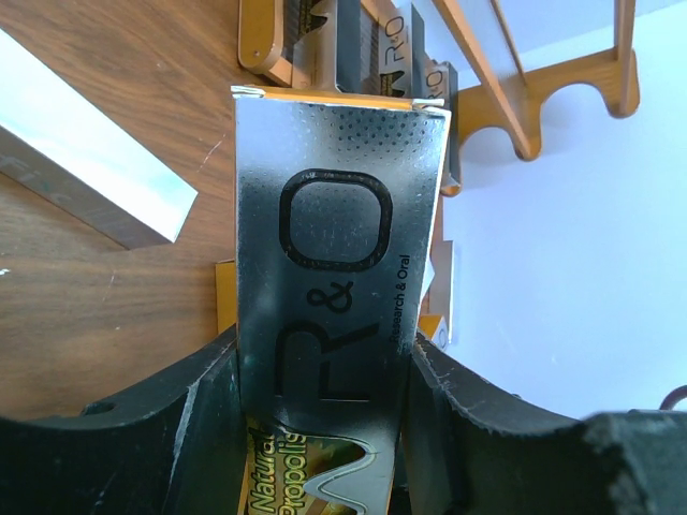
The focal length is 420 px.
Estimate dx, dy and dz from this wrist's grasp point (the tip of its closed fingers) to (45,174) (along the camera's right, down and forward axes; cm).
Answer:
(-13.8, -6.6, 5.1)

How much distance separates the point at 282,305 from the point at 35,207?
194 mm

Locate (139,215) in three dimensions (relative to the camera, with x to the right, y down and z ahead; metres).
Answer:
(-0.112, -0.024, 0.221)

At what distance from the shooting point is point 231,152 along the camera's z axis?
13.29 inches

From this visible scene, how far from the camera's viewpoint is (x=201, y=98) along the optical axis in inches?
12.43

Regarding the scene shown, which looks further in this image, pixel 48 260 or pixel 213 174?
pixel 213 174

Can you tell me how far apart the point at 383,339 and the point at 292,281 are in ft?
0.09

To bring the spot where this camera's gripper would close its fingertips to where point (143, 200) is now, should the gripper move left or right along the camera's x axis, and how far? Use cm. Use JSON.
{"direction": "left", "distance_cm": 10.3}

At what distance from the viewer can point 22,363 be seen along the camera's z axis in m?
0.21

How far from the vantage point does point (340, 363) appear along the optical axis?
0.350 ft

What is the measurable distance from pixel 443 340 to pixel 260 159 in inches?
22.28

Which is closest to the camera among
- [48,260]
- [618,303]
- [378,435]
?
[378,435]

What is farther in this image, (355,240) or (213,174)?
(213,174)

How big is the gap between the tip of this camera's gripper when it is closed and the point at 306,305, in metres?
0.05

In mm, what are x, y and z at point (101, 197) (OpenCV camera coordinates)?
(-125, -32, 209)

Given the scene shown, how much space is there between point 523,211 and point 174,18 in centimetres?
63.6

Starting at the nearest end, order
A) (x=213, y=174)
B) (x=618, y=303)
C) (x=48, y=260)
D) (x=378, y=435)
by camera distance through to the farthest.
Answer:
1. (x=378, y=435)
2. (x=48, y=260)
3. (x=213, y=174)
4. (x=618, y=303)

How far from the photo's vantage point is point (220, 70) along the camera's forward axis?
1.094 ft

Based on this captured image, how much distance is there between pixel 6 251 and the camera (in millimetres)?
207

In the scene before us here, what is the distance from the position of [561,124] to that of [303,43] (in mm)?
561

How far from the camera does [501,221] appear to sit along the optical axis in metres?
0.77

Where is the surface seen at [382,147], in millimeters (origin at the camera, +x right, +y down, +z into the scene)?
(7, -24, 90)

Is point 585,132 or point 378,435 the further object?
point 585,132

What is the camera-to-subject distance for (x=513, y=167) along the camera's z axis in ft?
2.54

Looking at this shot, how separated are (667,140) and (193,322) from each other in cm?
74.5

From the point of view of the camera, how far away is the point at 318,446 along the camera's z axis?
11.6 cm

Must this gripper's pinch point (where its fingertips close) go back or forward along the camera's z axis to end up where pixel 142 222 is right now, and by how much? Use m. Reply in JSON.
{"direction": "forward", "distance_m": 0.076}
